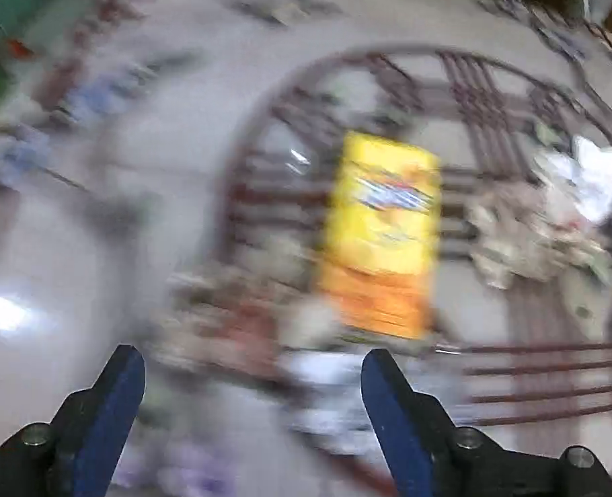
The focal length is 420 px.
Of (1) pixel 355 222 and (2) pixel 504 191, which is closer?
(1) pixel 355 222

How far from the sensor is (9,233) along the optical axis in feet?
0.848

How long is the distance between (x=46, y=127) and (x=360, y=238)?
0.972ft

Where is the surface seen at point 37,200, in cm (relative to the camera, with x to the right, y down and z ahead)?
(-20.8, -3.8, 27.5)

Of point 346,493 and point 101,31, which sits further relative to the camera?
point 101,31

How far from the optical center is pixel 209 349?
0.660ft

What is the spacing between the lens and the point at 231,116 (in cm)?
32.5

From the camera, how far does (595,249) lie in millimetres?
219

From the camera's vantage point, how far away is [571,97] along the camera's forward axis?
1.256 ft

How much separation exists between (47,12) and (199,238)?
246.8 cm

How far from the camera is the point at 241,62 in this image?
36.2 centimetres

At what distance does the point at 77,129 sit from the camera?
313mm

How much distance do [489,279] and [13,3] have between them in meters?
2.622

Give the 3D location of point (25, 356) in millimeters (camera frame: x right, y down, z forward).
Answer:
(-178, 71, 216)

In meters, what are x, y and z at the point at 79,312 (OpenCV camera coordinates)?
(-0.144, 0.042, 0.235)

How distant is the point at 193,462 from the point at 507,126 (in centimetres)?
36.7

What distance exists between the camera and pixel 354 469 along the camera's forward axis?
0.669 feet

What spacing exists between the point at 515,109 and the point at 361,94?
16.0 cm

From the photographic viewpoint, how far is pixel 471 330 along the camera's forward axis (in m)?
0.247

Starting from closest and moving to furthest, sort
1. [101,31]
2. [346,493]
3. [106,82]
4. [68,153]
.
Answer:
1. [346,493]
2. [68,153]
3. [106,82]
4. [101,31]

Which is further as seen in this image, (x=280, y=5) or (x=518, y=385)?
(x=280, y=5)

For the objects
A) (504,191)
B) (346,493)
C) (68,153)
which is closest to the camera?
(346,493)

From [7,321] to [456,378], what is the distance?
29.6 cm
